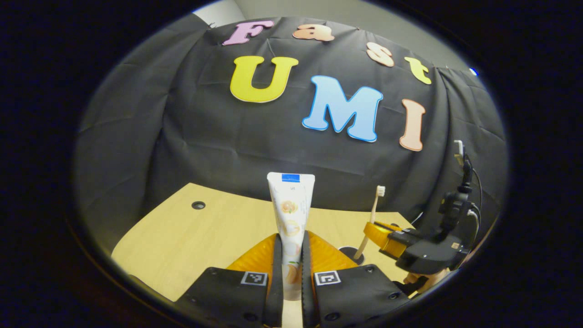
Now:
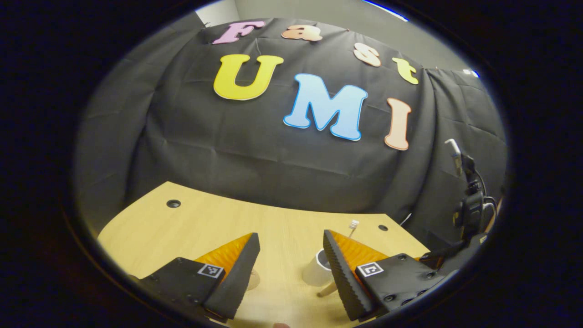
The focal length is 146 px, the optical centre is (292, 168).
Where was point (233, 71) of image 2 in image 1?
[249, 73]
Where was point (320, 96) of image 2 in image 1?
[337, 98]
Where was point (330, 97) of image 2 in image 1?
[347, 99]
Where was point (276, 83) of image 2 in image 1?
[293, 85]
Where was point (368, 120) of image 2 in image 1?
[383, 121]
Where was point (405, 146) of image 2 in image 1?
[419, 147]
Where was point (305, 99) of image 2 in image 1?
[322, 101]
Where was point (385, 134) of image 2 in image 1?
[400, 135]
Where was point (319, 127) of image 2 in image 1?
[337, 129]
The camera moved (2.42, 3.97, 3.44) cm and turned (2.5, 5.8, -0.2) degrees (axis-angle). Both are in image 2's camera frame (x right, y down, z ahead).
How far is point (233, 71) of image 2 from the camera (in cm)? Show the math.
In image 1: (249, 73)
Lens distortion: too large to triangulate
Estimated depth: about 58.8 cm
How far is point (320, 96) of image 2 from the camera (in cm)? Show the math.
In image 1: (337, 98)
Lens distortion: too large to triangulate
Estimated depth: about 67.7 cm
